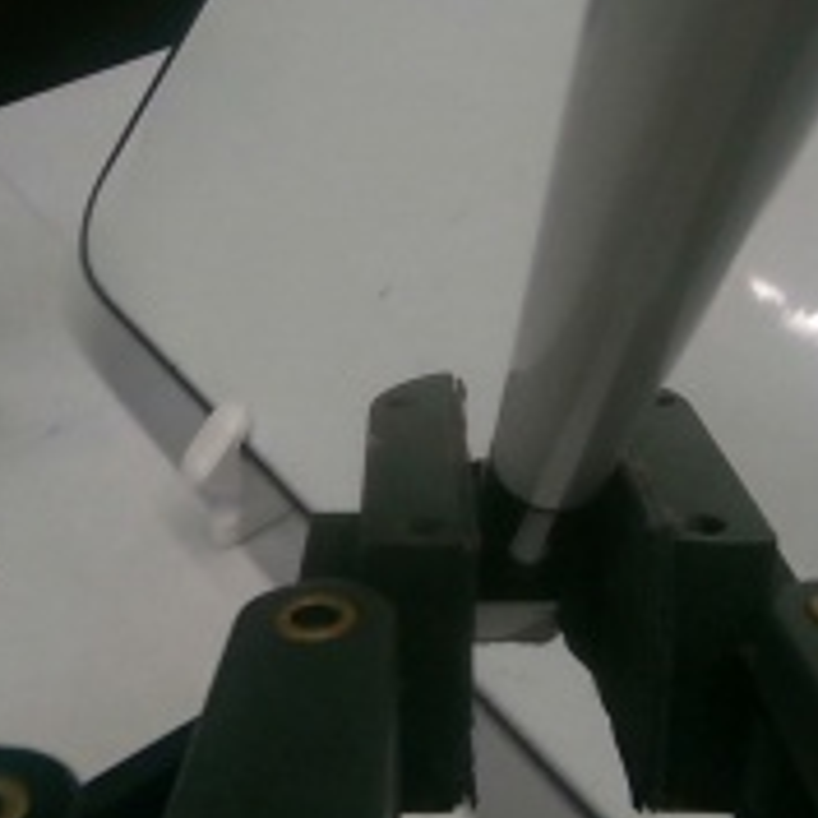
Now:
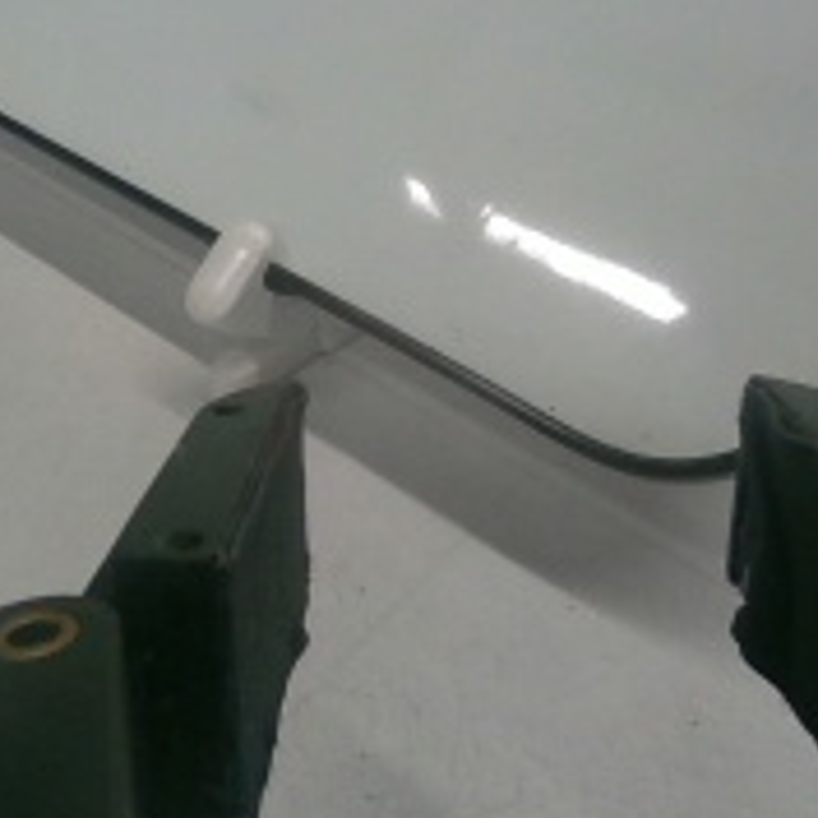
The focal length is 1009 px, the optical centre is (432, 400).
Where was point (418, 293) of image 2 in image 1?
out of view
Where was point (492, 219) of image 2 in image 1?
out of view
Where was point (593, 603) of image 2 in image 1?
out of view
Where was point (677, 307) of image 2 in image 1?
out of view
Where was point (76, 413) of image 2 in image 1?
out of view
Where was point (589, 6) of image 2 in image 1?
out of view
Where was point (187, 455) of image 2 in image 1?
on the gripper
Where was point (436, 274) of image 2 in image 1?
out of view
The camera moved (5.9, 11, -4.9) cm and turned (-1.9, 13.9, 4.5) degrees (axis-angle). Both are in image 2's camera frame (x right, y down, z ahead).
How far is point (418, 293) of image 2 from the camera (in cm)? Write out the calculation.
Match in image 1: out of view, so can't triangulate
Estimated depth ≈ 18.6 cm
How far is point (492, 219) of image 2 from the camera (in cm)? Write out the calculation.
Match in image 1: out of view, so can't triangulate
Estimated depth ≈ 18.3 cm
